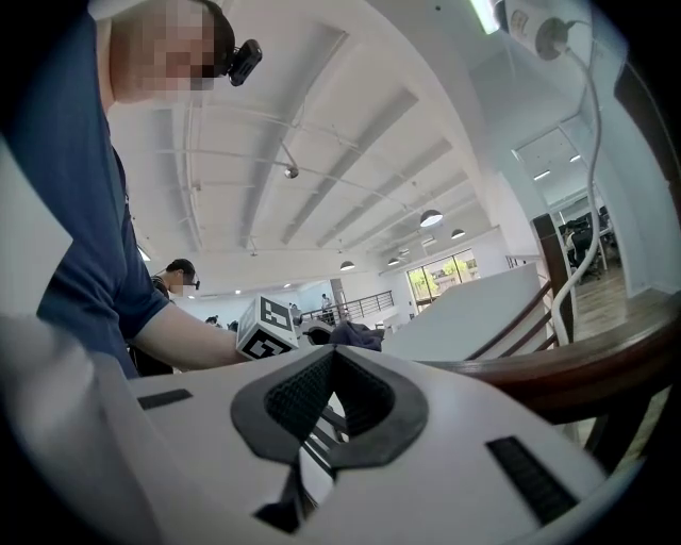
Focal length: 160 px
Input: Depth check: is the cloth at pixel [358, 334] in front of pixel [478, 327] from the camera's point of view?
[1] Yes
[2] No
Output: 1
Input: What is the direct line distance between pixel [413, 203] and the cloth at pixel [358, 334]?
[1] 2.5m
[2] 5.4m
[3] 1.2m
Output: 2
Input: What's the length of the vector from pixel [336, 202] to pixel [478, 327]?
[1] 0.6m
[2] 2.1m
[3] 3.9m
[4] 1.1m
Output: 3
